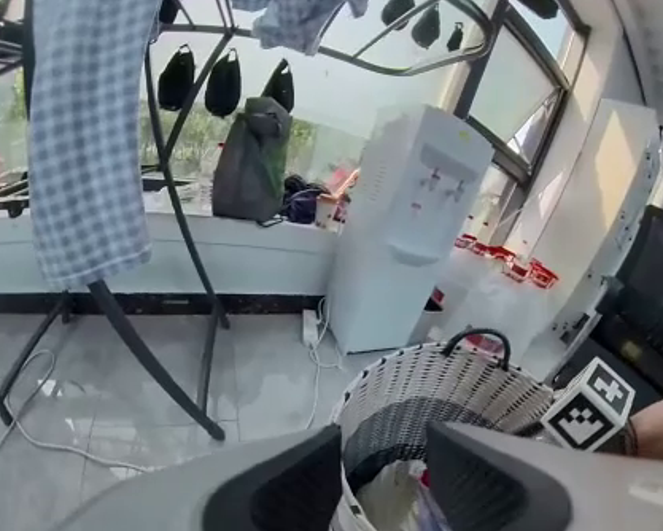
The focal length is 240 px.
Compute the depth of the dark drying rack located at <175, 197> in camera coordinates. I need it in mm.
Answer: Around 651 millimetres
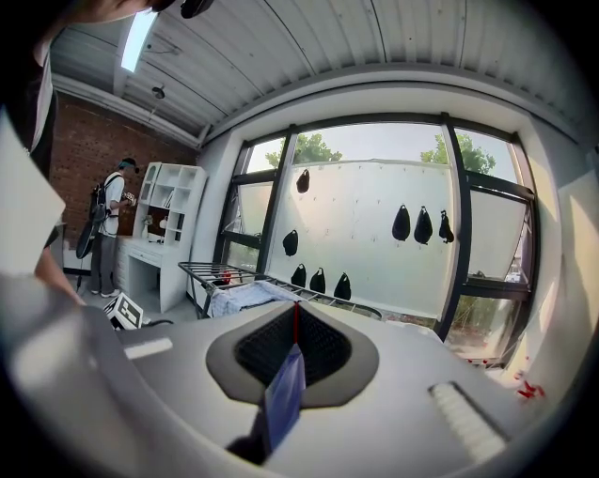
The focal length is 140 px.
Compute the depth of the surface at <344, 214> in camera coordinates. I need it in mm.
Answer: Around 1189 millimetres
